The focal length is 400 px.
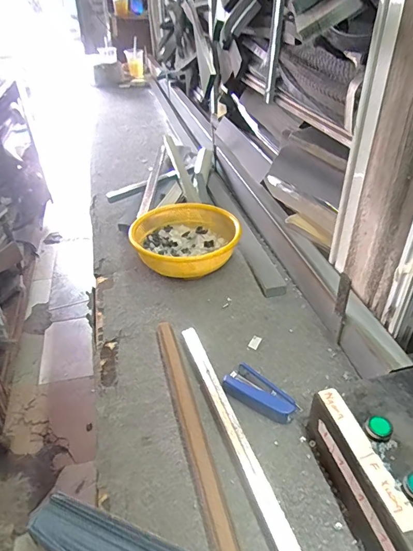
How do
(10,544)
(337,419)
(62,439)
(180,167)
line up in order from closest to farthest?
1. (337,419)
2. (180,167)
3. (10,544)
4. (62,439)

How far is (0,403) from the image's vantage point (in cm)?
141.3

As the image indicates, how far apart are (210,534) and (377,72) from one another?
1.987 feet

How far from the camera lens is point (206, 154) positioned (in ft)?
4.105

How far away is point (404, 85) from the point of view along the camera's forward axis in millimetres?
477

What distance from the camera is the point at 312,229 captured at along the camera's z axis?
0.814 meters

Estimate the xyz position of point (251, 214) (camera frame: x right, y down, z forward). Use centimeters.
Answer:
(11.5, -15.6, 103.0)

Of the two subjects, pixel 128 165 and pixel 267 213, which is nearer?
pixel 267 213

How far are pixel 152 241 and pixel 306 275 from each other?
34.3 centimetres

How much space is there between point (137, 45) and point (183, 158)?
5.490 feet

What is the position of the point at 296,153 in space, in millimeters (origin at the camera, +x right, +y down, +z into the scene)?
(183, -248, 812)

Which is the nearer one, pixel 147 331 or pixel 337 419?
pixel 337 419

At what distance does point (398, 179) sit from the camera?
20.36 inches

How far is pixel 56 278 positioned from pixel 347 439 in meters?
2.154

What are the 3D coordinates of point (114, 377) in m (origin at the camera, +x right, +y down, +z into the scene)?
(-0.147, 0.162, 0.638)

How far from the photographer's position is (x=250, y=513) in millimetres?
474

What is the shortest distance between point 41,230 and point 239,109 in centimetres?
177.9

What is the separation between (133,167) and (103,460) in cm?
101.2

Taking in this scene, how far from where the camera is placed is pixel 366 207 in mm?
605

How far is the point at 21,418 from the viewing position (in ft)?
5.207

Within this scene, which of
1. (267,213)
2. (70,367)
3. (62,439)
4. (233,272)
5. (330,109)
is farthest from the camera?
(70,367)

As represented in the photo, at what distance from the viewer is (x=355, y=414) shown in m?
0.482

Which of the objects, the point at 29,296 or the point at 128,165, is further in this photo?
the point at 29,296
